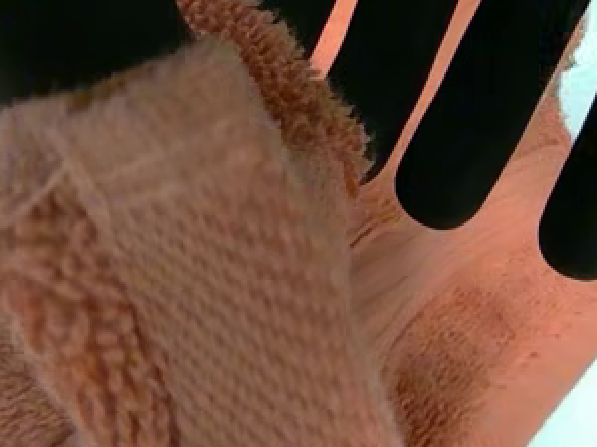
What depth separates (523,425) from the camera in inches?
7.83

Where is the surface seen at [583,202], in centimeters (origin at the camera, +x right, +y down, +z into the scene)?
(4.5, -0.3, 12.4)

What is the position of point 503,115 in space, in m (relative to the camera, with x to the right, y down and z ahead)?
(0.034, -0.018, 0.130)

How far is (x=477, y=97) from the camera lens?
12.9 centimetres

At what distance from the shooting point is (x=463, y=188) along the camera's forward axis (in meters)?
0.13

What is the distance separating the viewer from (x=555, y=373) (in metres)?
0.22

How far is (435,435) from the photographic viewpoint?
0.601ft

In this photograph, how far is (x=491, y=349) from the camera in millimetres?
208

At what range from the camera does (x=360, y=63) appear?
0.449 feet

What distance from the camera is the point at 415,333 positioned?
0.20 m

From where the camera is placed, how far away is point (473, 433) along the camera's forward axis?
18.8cm

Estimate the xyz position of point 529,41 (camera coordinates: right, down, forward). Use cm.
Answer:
(3.7, -2.9, 12.7)
